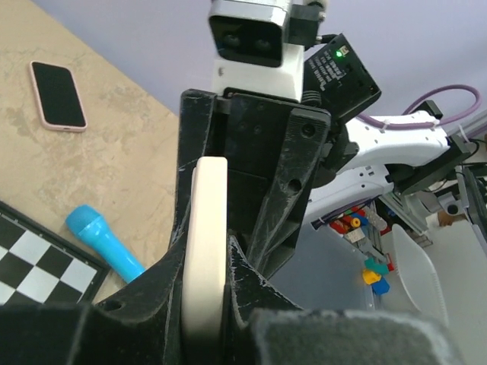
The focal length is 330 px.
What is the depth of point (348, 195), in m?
0.50
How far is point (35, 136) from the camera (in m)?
0.53
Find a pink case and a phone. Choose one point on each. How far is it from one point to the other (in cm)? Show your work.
Pink case: pixel (52, 127), depth: about 54.9 cm
Phone: pixel (54, 85), depth: about 59.3 cm
Gap in the image plane: about 8.7 cm
Depth gap = 59.3 - 54.9 = 4.4 cm
Straight-line distance = sqrt(gap in the image plane^2 + depth gap^2) = sqrt(8.7^2 + 4.4^2) = 9.7 cm
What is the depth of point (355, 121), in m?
0.37
